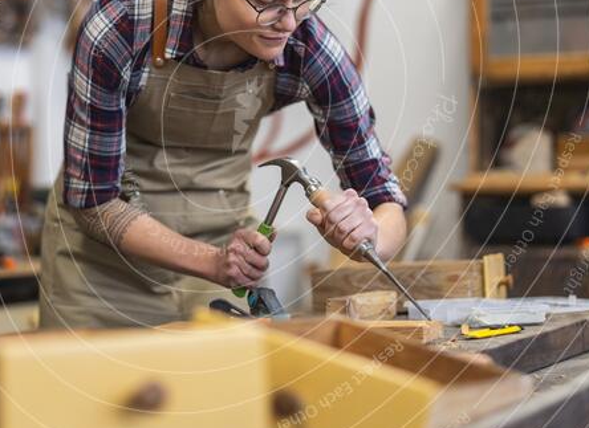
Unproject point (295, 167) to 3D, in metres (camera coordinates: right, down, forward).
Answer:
(0.00, -0.07, 1.60)

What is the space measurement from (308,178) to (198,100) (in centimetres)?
35

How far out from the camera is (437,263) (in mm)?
1900

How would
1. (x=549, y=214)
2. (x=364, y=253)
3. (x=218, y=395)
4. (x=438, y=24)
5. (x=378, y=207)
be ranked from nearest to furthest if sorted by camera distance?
(x=218, y=395) < (x=364, y=253) < (x=378, y=207) < (x=549, y=214) < (x=438, y=24)

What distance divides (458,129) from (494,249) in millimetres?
619

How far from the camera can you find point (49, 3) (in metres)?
4.25

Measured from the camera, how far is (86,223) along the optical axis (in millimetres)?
1878

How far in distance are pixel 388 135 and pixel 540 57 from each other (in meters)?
0.62

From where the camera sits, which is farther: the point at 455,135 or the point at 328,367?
the point at 455,135

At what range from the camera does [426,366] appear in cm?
110

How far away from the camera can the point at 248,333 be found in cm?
104

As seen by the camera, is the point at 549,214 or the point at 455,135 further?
the point at 455,135

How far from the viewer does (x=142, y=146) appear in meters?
1.93

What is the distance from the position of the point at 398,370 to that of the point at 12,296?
254 centimetres

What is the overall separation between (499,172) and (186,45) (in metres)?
1.84

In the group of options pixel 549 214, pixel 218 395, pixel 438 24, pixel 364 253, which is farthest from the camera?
pixel 438 24

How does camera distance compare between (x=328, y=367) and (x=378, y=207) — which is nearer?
(x=328, y=367)

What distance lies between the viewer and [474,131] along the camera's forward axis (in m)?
3.68

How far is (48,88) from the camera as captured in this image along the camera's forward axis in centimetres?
427

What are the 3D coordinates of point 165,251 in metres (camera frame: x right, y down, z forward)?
(-0.20, 0.06, 1.76)

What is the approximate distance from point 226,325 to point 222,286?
745 mm

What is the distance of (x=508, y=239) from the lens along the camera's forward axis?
3.35 metres

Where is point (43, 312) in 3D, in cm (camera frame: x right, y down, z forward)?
(-45, 18, 203)
